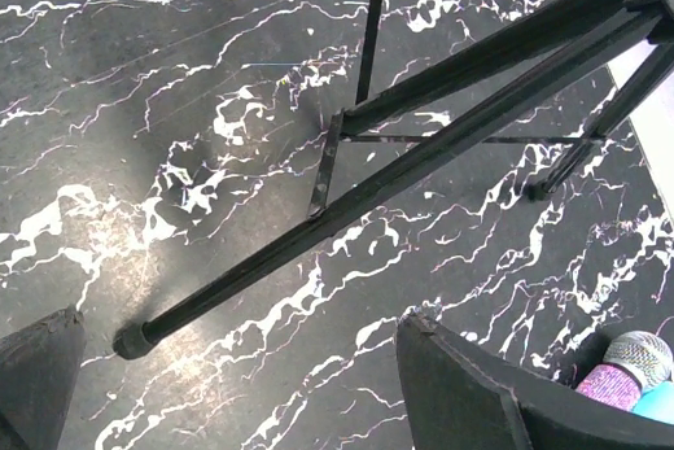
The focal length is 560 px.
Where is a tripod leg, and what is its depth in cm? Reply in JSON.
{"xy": [629, 26], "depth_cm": 18.5}
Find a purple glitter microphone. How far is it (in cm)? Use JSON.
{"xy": [637, 367], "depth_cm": 47.9}
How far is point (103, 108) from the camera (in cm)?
35.4
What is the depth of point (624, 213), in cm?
54.1
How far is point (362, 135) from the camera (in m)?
0.424
